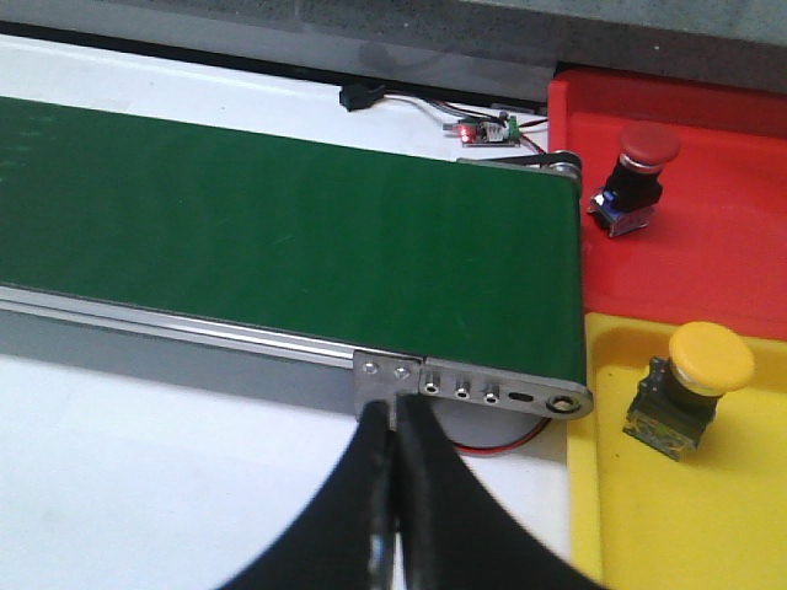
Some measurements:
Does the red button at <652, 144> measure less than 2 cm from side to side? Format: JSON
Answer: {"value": false}
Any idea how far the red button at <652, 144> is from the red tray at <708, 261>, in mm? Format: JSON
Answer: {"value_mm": 100}
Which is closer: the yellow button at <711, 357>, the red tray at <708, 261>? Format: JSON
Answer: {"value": "yellow button"}
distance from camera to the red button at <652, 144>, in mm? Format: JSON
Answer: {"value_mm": 381}
